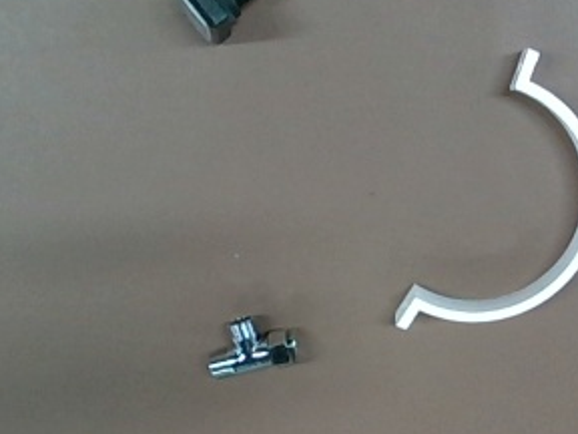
Operator: Camera distance of the spot at (414, 226) in millimeters? Tell me briefly.
Robot: Around 514 millimeters.
Operator: distance camera the spot at (292, 420)
[millimeters] Tell me briefly.
Robot: About 547 millimeters from the camera.
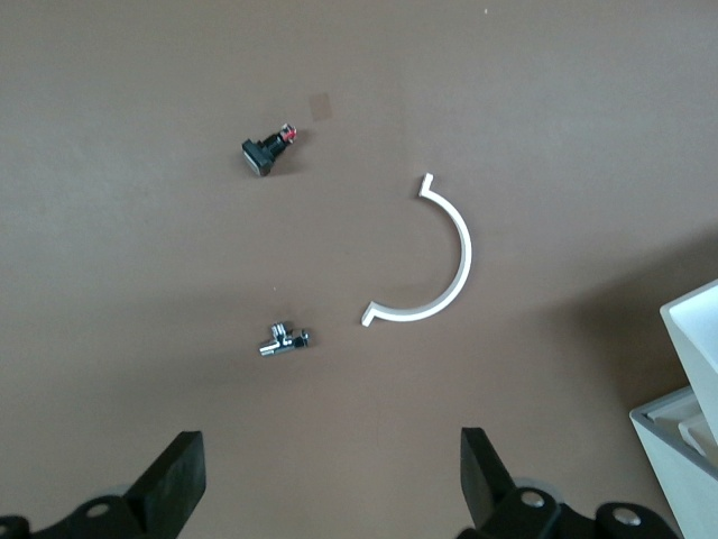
Operator: Camera distance of the spot at (83, 293) in millimeters? Tell me briefly.
Robot: Around 543 millimeters.
Operator: distance camera the spot at (147, 523)
[millimeters] Tell me briefly.
Robot: About 113 millimeters from the camera.
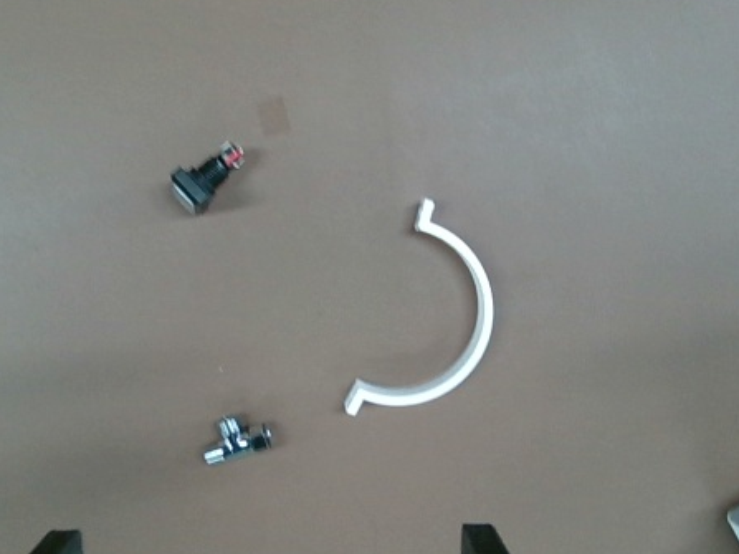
Operator: Camera distance of the spot at (313, 103) in millimeters? Tell me briefly.
Robot: Around 547 millimeters.
Operator: distance camera the spot at (377, 334)
[millimeters] Tell me briefly.
Robot: About 567 millimeters from the camera.
